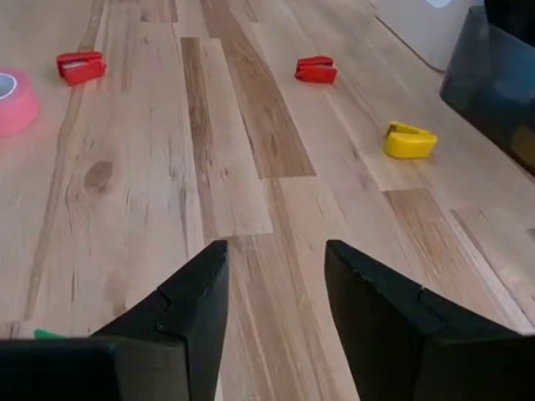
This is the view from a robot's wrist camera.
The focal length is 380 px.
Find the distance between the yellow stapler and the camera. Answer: approximately 30.1 cm
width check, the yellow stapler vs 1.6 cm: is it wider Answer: yes
